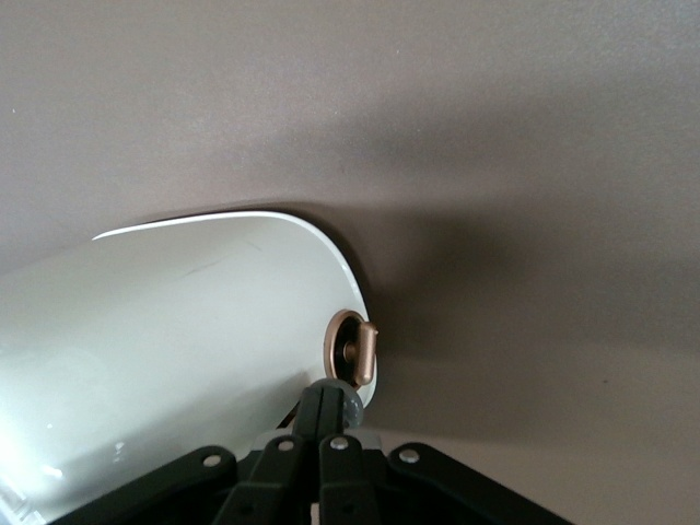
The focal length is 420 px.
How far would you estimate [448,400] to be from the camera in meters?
0.24

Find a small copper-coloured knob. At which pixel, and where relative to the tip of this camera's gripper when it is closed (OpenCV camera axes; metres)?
[358,348], offset (0.011, -0.014, 0.042)

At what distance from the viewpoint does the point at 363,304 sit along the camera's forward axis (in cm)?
23.7

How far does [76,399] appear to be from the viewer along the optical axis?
11.3 cm

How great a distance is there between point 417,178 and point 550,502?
19.6cm

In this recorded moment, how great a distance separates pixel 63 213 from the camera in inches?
12.98

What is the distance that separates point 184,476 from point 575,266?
6.55 inches

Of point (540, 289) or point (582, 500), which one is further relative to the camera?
point (582, 500)

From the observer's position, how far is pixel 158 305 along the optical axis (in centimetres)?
14.4

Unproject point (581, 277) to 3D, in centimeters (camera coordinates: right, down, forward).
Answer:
(9.8, 0.6, 18.2)

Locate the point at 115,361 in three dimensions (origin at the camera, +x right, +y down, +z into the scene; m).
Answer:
(-0.070, 0.029, 0.123)

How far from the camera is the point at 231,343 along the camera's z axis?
147 mm

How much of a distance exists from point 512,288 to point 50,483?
7.17 inches

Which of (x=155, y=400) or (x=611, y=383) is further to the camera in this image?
(x=611, y=383)

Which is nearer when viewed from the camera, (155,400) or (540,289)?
(155,400)

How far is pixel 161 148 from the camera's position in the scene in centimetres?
25.8

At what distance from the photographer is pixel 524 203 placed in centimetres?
18.1

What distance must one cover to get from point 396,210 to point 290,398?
0.10 metres
